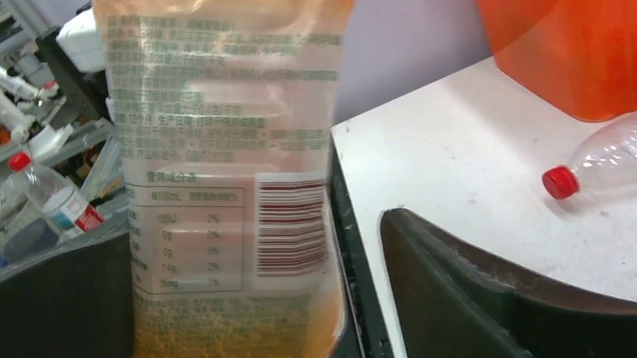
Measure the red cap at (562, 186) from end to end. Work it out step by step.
Physical size ≈ 3.2 cm
Endpoints: (553, 168), (568, 197)
Size in pixels = sqrt((568 - 553)^2 + (197 - 168)^2) = 33 px
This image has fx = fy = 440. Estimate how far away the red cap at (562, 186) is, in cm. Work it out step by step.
Distance from the camera = focal length * physical size / size in pixels = 440 * 3.2 / 33 = 42.7 cm
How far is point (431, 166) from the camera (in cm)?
58.7
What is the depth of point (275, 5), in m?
0.099
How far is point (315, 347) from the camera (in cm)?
12.3
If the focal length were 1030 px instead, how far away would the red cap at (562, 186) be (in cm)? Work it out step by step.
Distance from the camera = focal length * physical size / size in pixels = 1030 * 3.2 / 33 = 99.9 cm
